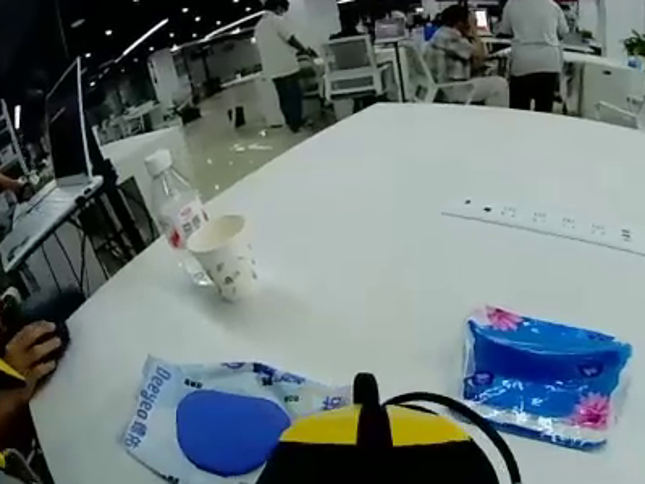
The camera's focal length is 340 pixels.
With point [340, 381] set to zero depth, point [550, 42] sits at 140.8 cm.
The camera sees point [408, 217] at a depth of 43.7 cm.
Of point [540, 311] and point [379, 28], the more remote from the camera is point [379, 28].
From where the picture was taken, point [471, 146] is about 59.9 cm away.
From the lens, point [366, 7] is about 290.2 cm away.
A straight line from point [540, 311] to point [340, 381] would be 18.9 cm long.
